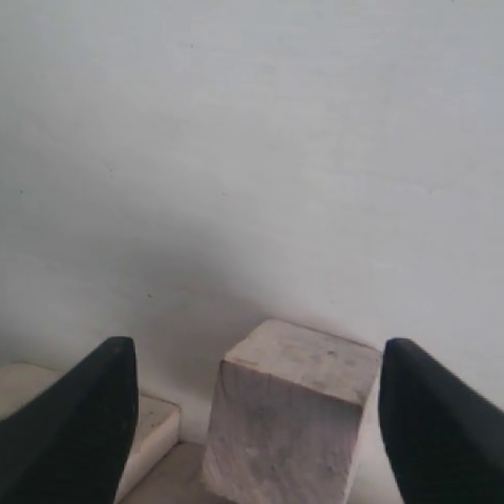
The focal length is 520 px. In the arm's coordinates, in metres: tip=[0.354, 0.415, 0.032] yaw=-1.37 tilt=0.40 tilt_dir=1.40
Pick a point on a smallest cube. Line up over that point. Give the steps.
Smallest cube: at (290, 419)
Where the gripper would land: (307, 303)
Error right in the image ≈ 0.007 m (measured parallel to the ground, though from here the point appears left of the landing spot)
Error up in the image ≈ -0.016 m
Image right, in the arm's axes = (cos(yaw), sin(yaw)) = (cos(-1.37), sin(-1.37)) = (0.199, -0.980)
Image up, in the arm's axes = (-sin(yaw), cos(yaw)) = (0.980, 0.199)
Move = error right · image right + error up · image up = 0.007 · (0.199, -0.980) + (-0.016) · (0.980, 0.199) = (-0.014, -0.010) m
Target = tip + move = (0.354, 0.415) + (-0.014, -0.010) = (0.340, 0.405) m
Distance to move = √((-0.014)² + (-0.010)²) = 0.017 m
Lined up to begin with (within 0.02 m)? 0.017 < 0.02, so yes
